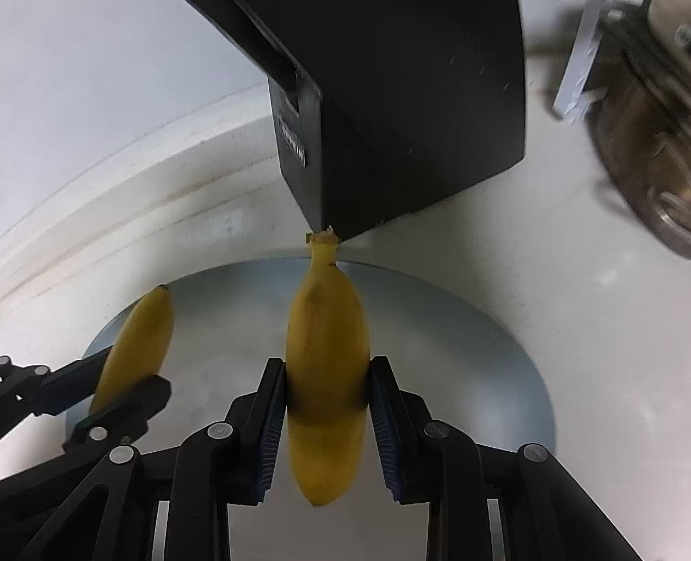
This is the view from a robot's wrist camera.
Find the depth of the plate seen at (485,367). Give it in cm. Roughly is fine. 17cm
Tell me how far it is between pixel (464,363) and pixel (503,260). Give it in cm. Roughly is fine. 8cm
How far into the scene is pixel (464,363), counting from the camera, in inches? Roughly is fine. 7in
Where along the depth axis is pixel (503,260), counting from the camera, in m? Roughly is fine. 0.21m
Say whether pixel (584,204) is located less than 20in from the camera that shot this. Yes
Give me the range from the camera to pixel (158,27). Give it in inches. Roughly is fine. 5in
